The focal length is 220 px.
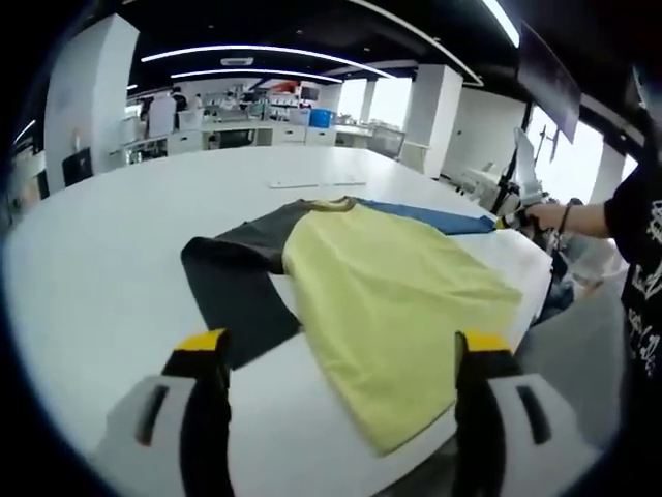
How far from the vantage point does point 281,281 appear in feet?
0.88

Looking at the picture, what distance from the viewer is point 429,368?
187 mm

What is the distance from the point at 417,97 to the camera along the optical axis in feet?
12.04

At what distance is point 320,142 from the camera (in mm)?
2430

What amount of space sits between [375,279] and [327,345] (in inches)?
4.89

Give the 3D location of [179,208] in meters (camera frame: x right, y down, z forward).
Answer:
(-0.346, -0.074, 0.372)

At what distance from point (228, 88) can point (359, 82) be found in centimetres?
409.9

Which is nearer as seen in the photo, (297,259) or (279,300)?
(279,300)

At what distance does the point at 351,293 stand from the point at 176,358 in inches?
8.51

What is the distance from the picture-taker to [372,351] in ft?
0.66

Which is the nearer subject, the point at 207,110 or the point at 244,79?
the point at 207,110

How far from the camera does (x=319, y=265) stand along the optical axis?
296 millimetres

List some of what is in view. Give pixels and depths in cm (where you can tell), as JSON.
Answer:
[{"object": "thin pale strip", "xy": [305, 184], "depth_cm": 56.5}, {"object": "blue sleeve", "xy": [428, 215], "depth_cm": 52.4}, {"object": "white tabletop", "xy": [94, 259]}, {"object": "dark sleeve", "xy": [233, 295], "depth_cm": 23.0}, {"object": "garment", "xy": [393, 295], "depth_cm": 27.2}]

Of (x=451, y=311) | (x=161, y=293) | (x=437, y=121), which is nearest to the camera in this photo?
(x=161, y=293)

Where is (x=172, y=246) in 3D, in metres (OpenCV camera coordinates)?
(-0.269, 0.006, 0.273)

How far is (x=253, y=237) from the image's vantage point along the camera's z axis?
1.075 feet

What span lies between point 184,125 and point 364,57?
491.7 centimetres

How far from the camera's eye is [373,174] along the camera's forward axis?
0.77 metres
